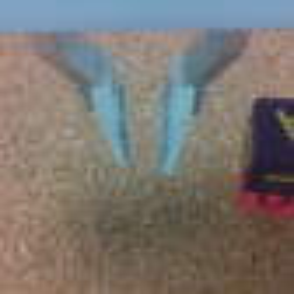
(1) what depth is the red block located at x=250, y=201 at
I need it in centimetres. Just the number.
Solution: 21.3
